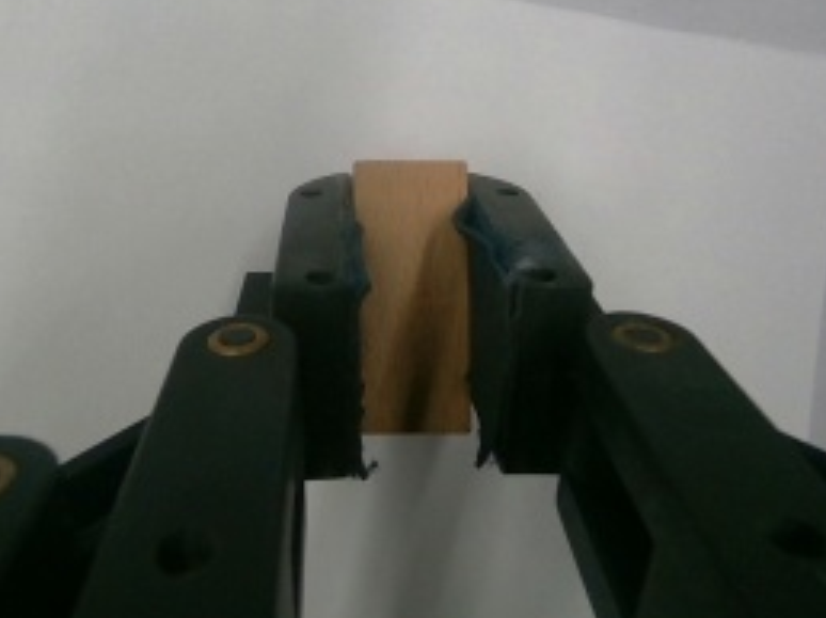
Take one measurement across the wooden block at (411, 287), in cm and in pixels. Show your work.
Real size ≈ 4.0 cm
Opposite edges: (411, 161), (411, 430)
Size in pixels = 430 - 161 = 269 px
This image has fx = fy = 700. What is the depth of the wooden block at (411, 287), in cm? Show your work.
Depth = focal length · real size / size in pixels = 700 · 4.0 / 269 = 10.4 cm
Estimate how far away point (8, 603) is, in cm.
5.2
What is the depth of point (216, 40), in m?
0.115
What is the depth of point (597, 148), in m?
0.114
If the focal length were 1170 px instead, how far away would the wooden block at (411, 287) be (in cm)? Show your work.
Depth = focal length · real size / size in pixels = 1170 · 4.0 / 269 = 17.4 cm
